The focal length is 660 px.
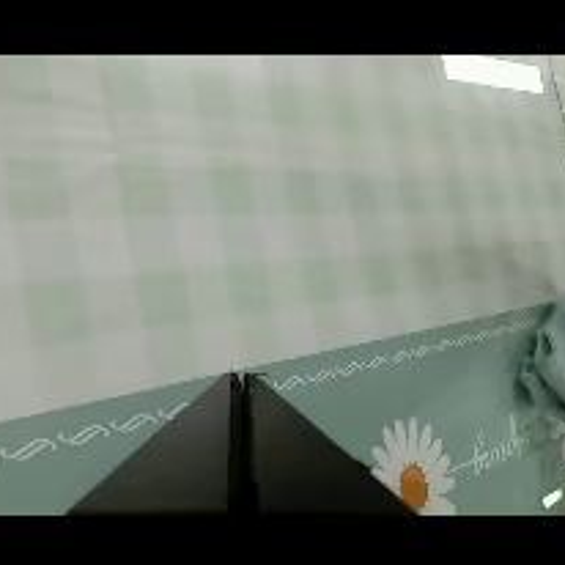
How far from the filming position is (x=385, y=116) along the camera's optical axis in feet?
2.132

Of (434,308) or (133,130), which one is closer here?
(133,130)

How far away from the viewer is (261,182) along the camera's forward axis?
0.523m

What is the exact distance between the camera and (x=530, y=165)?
2.724 feet

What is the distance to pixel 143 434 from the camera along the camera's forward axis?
40.9 cm

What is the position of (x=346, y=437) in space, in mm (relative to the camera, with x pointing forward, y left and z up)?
(526, -51, -124)

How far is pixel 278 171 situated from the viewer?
0.538 m

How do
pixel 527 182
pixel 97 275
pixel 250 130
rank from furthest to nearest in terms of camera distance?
1. pixel 527 182
2. pixel 250 130
3. pixel 97 275

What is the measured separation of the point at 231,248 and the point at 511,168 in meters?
0.450

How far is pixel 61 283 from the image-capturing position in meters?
0.395

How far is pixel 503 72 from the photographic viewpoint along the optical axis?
0.832 meters

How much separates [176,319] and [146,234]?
61 millimetres

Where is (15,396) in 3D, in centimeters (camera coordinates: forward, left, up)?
(36.2, 15.0, -6.4)

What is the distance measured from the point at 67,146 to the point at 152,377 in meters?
0.158

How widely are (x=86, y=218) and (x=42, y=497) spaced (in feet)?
0.561

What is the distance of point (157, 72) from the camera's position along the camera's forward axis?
0.477 metres

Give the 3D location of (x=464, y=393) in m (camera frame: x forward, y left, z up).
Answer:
(0.642, -0.175, -0.107)

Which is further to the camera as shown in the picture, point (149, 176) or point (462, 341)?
point (462, 341)

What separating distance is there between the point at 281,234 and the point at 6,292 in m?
0.224

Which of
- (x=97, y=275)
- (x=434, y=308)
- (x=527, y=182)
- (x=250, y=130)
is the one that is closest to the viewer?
(x=97, y=275)

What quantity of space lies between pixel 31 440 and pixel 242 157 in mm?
265

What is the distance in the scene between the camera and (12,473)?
1.154 feet
